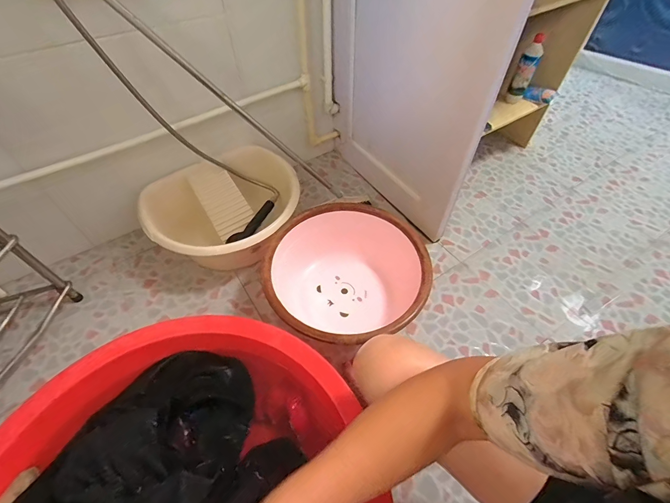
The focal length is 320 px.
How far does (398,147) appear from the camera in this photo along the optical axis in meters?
1.116

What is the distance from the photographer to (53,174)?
886mm

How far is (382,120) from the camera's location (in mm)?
1083

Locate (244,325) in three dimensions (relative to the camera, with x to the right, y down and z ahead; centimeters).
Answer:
(-18.9, 15.4, 68.4)

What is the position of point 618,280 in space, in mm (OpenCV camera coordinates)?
(839, 86, 966)

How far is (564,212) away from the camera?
114.9cm

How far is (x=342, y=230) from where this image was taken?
0.949 m

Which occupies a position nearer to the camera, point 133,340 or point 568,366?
point 568,366

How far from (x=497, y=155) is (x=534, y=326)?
777mm

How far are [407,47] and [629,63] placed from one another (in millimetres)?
1866

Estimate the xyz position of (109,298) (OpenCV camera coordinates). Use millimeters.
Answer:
(-641, 132, 922)

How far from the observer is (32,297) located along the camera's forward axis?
89.9cm

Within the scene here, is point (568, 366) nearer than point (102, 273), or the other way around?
point (568, 366)

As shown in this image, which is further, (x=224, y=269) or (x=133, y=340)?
(x=224, y=269)

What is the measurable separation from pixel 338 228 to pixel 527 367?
73.9 cm

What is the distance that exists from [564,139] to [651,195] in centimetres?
39.3

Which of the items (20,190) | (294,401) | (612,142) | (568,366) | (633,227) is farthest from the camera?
(612,142)

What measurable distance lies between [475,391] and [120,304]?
960 mm

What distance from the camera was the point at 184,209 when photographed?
3.113 feet

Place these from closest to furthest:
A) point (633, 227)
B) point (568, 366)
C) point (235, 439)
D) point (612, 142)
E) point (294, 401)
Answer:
point (568, 366) < point (235, 439) < point (294, 401) < point (633, 227) < point (612, 142)

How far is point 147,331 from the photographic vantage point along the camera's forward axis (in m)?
0.687

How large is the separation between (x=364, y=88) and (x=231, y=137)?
0.455 metres

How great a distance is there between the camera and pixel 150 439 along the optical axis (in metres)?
0.590
